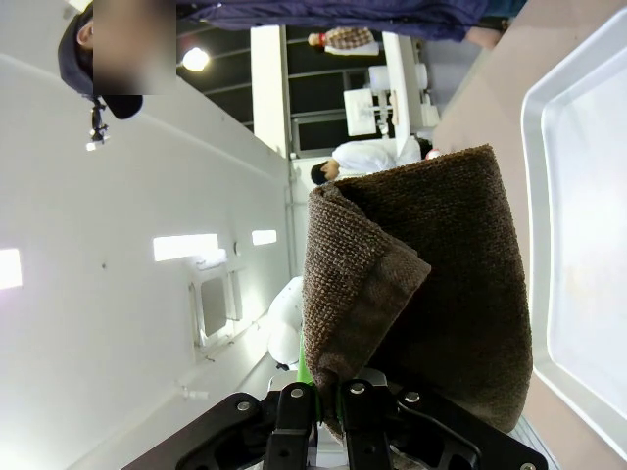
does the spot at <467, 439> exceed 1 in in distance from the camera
yes

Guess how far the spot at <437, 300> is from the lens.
4.6 in

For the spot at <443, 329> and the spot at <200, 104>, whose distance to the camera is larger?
the spot at <200, 104>

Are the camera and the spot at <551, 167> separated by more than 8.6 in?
yes

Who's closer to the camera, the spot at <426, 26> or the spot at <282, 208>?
the spot at <426, 26>

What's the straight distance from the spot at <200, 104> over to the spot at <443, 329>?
146.6 in

